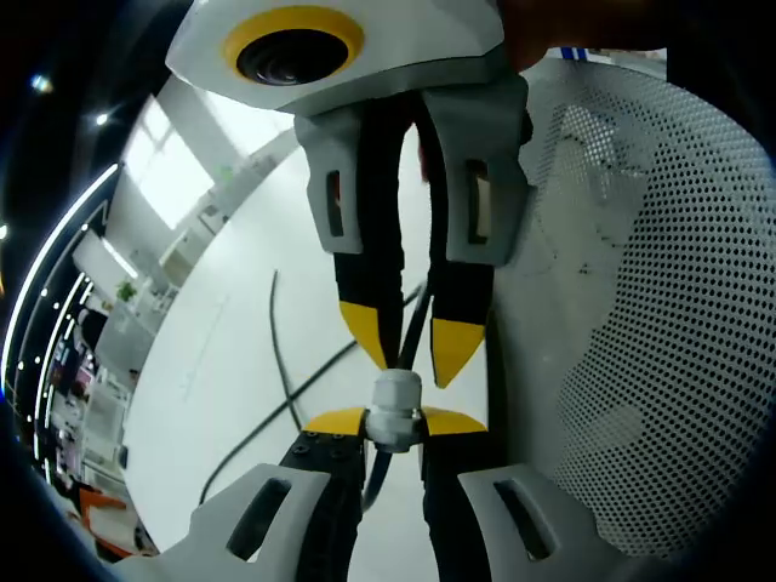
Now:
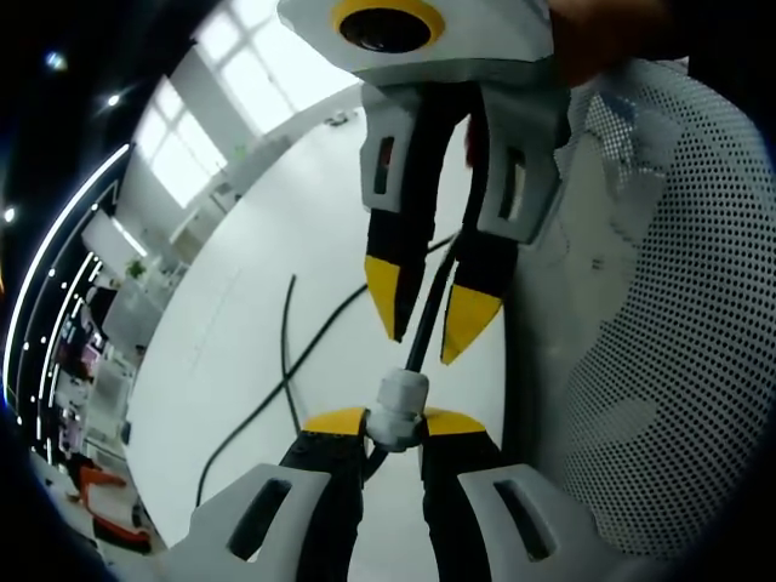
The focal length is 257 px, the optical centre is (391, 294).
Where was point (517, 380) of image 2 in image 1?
[508, 392]
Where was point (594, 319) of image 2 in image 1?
[585, 326]
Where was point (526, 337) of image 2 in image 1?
[515, 349]
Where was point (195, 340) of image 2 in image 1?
[189, 364]
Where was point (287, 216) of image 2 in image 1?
[274, 237]
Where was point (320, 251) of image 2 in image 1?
[307, 272]
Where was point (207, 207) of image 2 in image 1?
[196, 229]
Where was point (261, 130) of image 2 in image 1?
[246, 150]
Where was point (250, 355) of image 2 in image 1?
[243, 379]
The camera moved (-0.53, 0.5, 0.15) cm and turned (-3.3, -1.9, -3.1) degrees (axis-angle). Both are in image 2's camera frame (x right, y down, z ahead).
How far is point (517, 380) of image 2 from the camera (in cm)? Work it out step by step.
In image 1: (508, 392)
Lens distortion: too large to triangulate
Estimated depth ≈ 19.8 cm
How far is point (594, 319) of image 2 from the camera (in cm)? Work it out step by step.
In image 1: (585, 326)
Lens distortion: too large to triangulate
Estimated depth ≈ 18.8 cm
